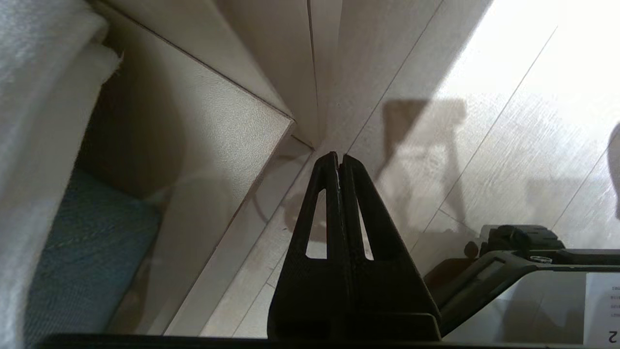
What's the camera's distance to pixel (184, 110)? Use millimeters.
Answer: 148 mm
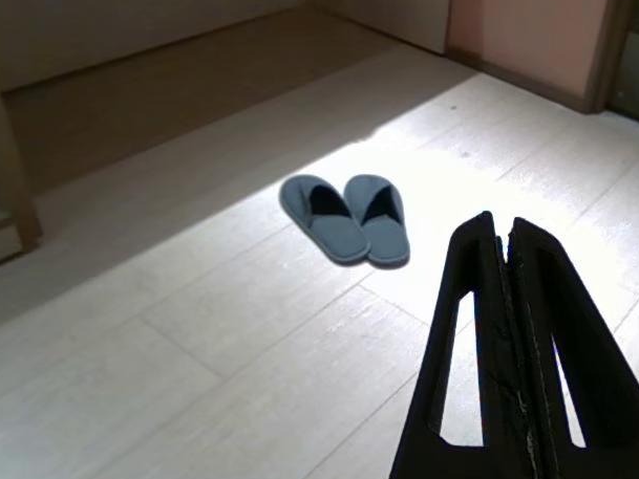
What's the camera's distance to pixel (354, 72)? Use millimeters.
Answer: 1804 mm
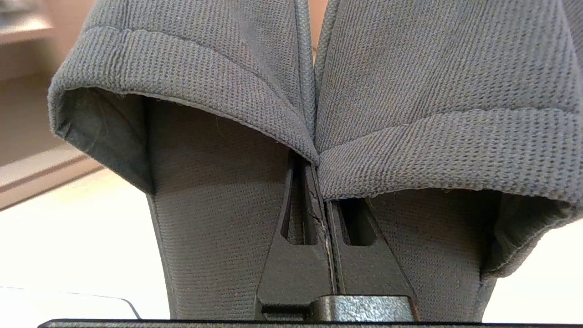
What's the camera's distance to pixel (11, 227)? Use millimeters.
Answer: 743 mm
